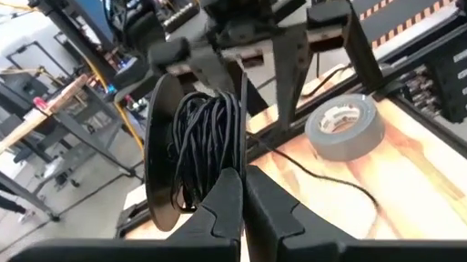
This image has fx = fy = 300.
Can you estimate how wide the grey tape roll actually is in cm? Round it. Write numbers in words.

twelve centimetres

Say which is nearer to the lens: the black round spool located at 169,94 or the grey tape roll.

the black round spool

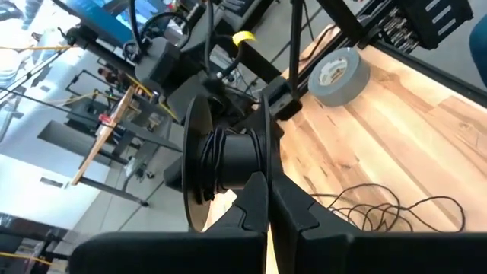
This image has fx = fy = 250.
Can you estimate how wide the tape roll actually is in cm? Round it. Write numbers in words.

twelve centimetres

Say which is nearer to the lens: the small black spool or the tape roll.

the small black spool

